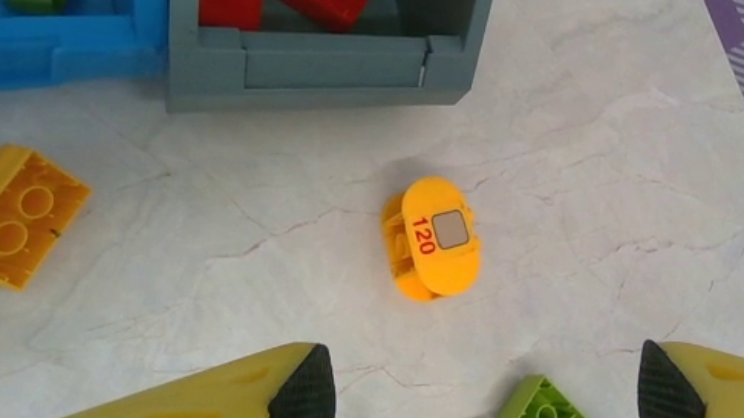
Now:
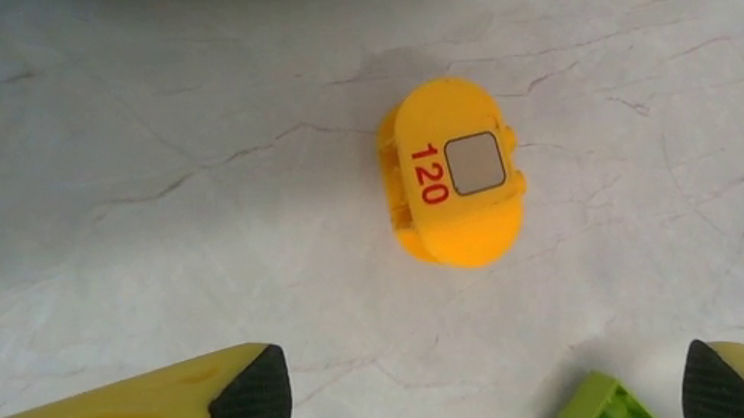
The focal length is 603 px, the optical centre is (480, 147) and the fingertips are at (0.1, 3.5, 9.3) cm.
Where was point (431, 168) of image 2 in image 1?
[424, 232]
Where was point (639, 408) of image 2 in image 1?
[559, 395]
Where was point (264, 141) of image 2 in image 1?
[311, 219]
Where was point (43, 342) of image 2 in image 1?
[173, 348]
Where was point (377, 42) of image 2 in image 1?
[380, 155]
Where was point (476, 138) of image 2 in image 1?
[450, 214]
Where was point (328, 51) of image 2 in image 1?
[349, 161]
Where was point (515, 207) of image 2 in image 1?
[474, 258]
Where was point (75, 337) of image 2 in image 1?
[193, 346]
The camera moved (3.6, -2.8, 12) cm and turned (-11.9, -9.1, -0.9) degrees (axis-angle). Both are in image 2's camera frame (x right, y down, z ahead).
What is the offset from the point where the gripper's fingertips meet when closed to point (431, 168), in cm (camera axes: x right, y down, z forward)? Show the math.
Match in image 1: (424, 232)
Lens distortion: small
Without the rotation = (424, 232) rotated by (11.9, 9.1, 0.9) degrees = (520, 106)
Disparity in x = 520 − 431 = 89 px
Pixels from centre = 520 − 480 = 40 px
Depth = (focal length × move right − pixels from centre × move ahead) ÷ disparity = (603 × 3.6 − 40 × 12) ÷ 89 = (2170.8 − 480) ÷ 89 = 1690.8 ÷ 89 = 19.0 cm
Right of the camera = (x − centre x) × depth ÷ focal length = (431 − 480) × 19.0 ÷ 603 = -1.5 cm
Down from the camera = (y − centre y) × depth ÷ focal length = (168 − 147) × 19.0 ÷ 603 = 0.7 cm
Offset = (right, down, depth) − fingertips = (-1.5, 0.7, 19.0) − (0.1, 3.5, 9.3) = (-1.6, -2.8, 9.7) cm
Would closing now pinch that exact spot? no
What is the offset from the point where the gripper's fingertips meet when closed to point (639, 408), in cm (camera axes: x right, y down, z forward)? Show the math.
Match in image 1: (559, 395)
Lens distortion: small
Without the rotation = (559, 395) rotated by (11.9, 9.1, 0.9) degrees = (649, 265)
Disparity in y = 265 − 408 = -143 px
Pixels from centre = 265 − 147 = 118 px
Depth = (focal length × move down − pixels from centre × move ahead) ÷ disparity = (603 × (-2.8) − 118 × 12) ÷ (-143) = (-1688.4 − 1416) ÷ (-143) = -3104.4 ÷ (-143) = 21.7 cm
Right of the camera = (x − centre x) × depth ÷ focal length = (639 − 480) × 21.7 ÷ 603 = 5.7 cm
Down from the camera = (y − centre y) × depth ÷ focal length = (408 − 147) × 21.7 ÷ 603 = 9.4 cm
Offset = (right, down, depth) − fingertips = (5.7, 9.4, 21.7) − (0.1, 3.5, 9.3) = (5.6, 5.9, 12.4) cm
Would closing now pinch that exact spot? no
